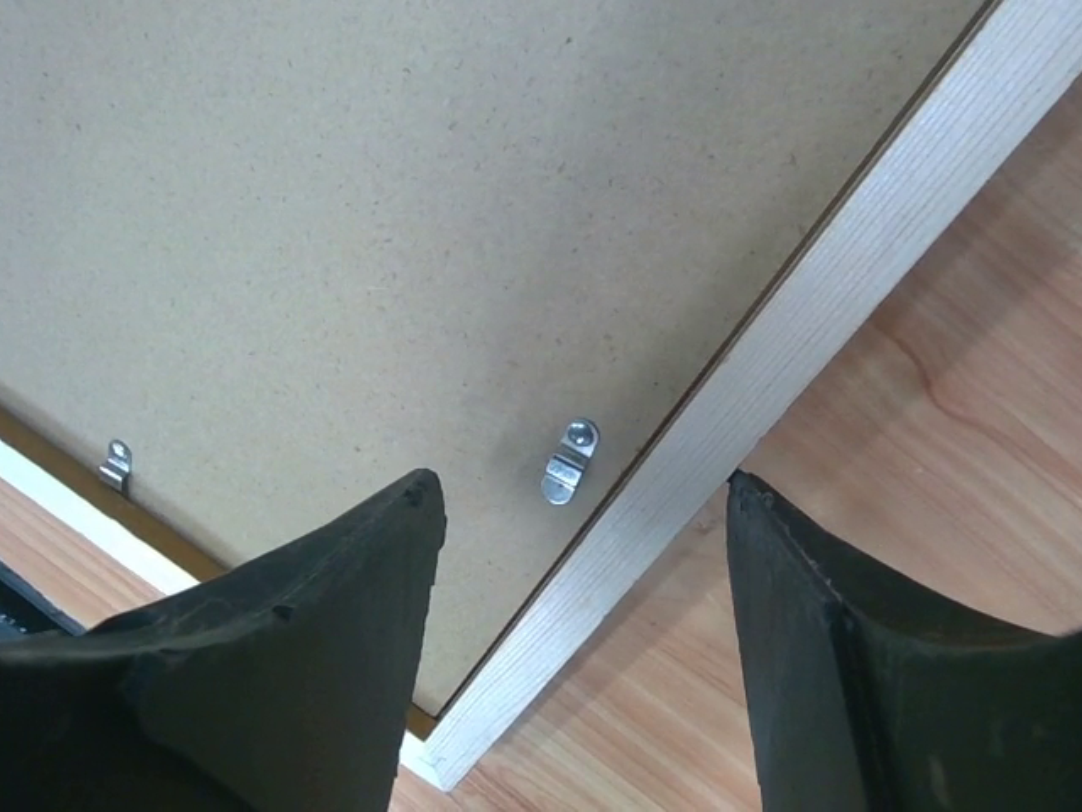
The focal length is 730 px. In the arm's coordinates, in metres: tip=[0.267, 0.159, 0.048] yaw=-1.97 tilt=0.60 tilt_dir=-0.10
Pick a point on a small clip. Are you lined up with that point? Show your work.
Small clip: pixel (568, 460)
Where the gripper would land if lowered vertically: (599, 451)
Gap right in the picture ≈ -0.008 m
Gap up in the picture ≈ -0.003 m
Picture right, in the arm's axes = (cos(yaw), sin(yaw)) = (cos(-1.97), sin(-1.97)) = (-0.389, -0.921)
Picture up, in the arm's axes = (-sin(yaw), cos(yaw)) = (0.921, -0.389)
Move = gap right × picture right + gap up × picture up = -0.008 × (-0.389, -0.921) + (-0.003) × (0.921, -0.389) = (0.000, 0.009) m
New position = tip + move = (0.267, 0.159) + (0.000, 0.009) = (0.267, 0.168) m
Length of the move = √(0.000² + 0.009²) = 0.009 m
Lined up (within 0.02 m)? 0.009 < 0.02, so yes
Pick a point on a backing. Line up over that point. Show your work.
Backing: pixel (316, 220)
Where the gripper would land if lowered vertically: (599, 451)
Gap right in the picture ≈ -0.067 m
Gap up in the picture ≈ 0.052 m
Picture right, in the arm's axes = (cos(yaw), sin(yaw)) = (cos(-1.97), sin(-1.97)) = (-0.389, -0.921)
Picture up, in the arm's axes = (-sin(yaw), cos(yaw)) = (0.921, -0.389)
Move = gap right × picture right + gap up × picture up = -0.067 × (-0.389, -0.921) + 0.052 × (0.921, -0.389) = (0.074, 0.041) m
New position = tip + move = (0.267, 0.159) + (0.074, 0.041) = (0.341, 0.200) m
Length of the move = √(0.074² + 0.041²) = 0.085 m
Lined up already (within 0.02 m)? 0.085 ≥ 0.02, so no
